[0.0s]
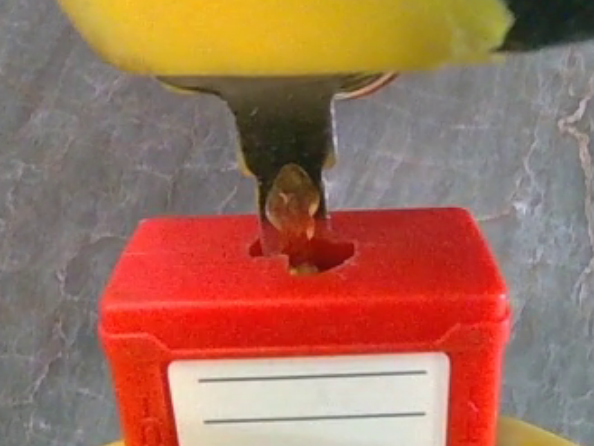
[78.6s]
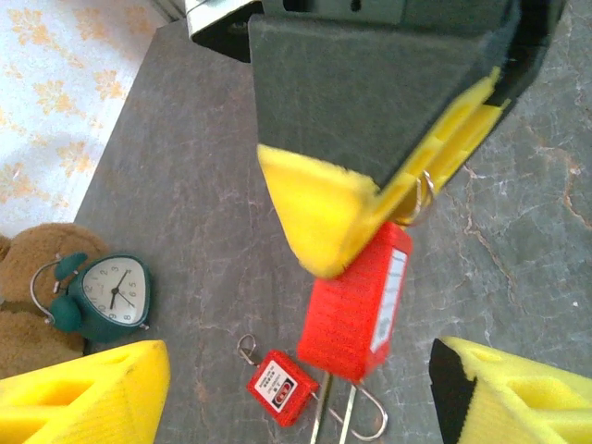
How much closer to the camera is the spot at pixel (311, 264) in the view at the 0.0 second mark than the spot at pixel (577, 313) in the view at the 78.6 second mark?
15.8 centimetres
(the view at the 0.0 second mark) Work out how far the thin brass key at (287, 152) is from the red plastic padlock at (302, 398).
2.3 centimetres
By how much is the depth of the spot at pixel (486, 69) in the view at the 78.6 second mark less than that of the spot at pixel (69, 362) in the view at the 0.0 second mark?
13.6 centimetres
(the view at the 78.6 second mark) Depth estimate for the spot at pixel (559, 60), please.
29.5 centimetres
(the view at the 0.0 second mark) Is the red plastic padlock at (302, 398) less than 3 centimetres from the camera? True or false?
false
